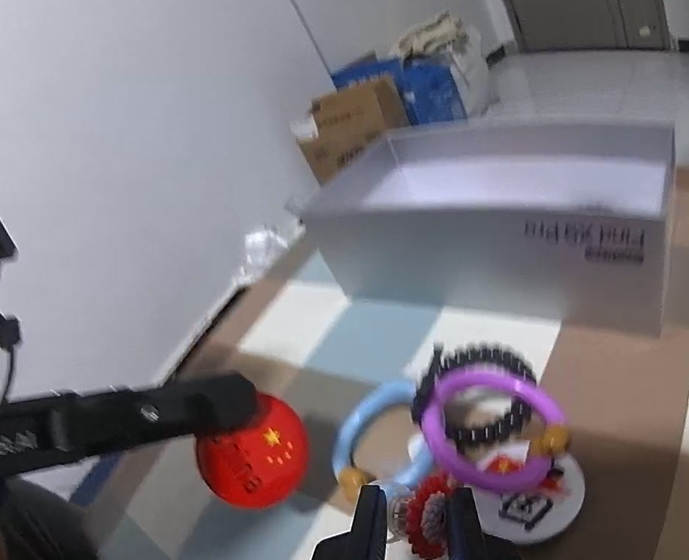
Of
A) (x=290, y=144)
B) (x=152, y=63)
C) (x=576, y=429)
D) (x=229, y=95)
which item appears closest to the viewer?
(x=576, y=429)

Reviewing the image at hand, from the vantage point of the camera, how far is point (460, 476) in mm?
121

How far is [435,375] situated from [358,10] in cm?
161.6

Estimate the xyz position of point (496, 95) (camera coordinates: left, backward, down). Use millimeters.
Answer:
(-549, -1600, -748)

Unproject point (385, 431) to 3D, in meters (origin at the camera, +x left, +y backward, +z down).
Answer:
(-0.017, -0.187, 0.065)

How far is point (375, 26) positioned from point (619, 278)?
1.630 m

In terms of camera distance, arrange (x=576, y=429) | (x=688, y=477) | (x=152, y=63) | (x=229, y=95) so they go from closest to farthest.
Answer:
1. (x=688, y=477)
2. (x=576, y=429)
3. (x=152, y=63)
4. (x=229, y=95)

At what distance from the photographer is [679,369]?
14.1 cm

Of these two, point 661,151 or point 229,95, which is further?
point 229,95

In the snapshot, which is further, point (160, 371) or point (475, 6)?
point (475, 6)

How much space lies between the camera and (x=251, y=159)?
3.865 feet

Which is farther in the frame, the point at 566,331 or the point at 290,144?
the point at 290,144

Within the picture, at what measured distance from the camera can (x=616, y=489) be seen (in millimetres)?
120

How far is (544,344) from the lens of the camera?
184 millimetres

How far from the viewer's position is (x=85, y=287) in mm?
889

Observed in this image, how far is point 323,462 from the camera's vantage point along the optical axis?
0.188m

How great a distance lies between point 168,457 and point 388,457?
14.4cm

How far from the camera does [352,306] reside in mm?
268

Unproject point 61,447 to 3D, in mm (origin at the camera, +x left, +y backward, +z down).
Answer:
(75, -94, 37)

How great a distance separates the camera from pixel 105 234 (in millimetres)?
919

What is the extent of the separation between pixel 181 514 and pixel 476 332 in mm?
177

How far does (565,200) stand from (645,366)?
4.92 inches
